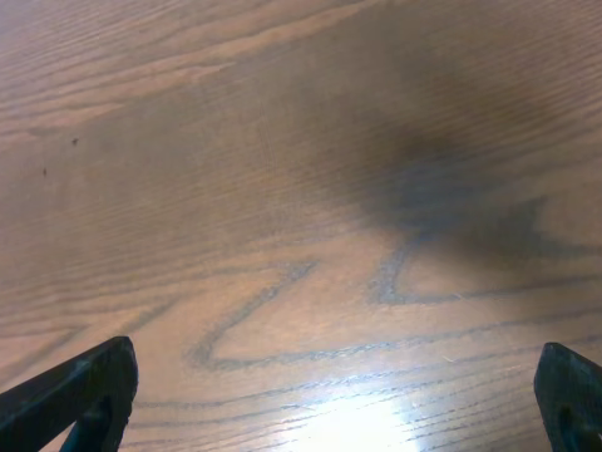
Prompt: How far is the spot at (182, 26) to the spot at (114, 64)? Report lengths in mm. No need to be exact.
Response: 71

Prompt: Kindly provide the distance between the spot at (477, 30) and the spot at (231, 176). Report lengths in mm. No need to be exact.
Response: 213

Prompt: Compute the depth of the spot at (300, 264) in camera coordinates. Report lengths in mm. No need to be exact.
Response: 291

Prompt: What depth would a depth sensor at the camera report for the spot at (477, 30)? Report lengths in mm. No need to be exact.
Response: 286

